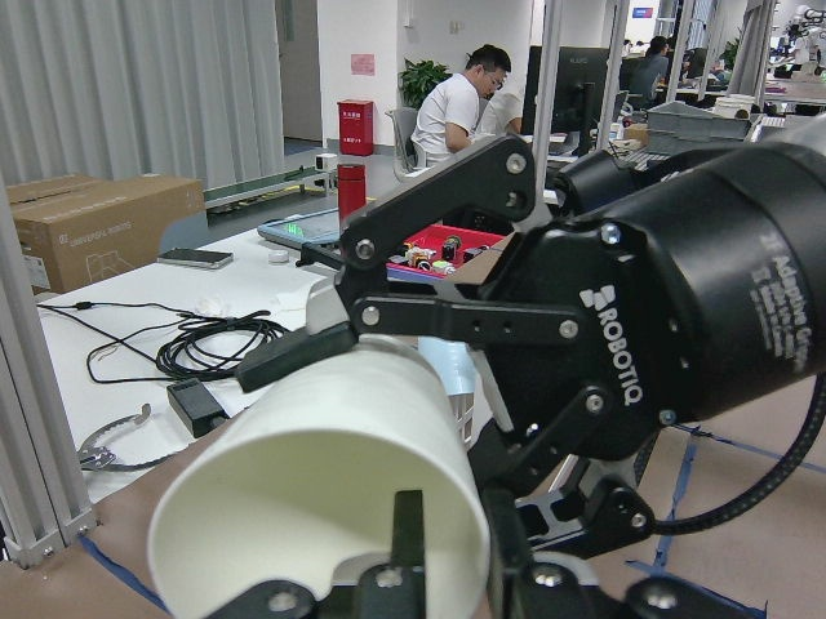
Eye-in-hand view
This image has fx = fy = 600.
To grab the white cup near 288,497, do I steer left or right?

Left.

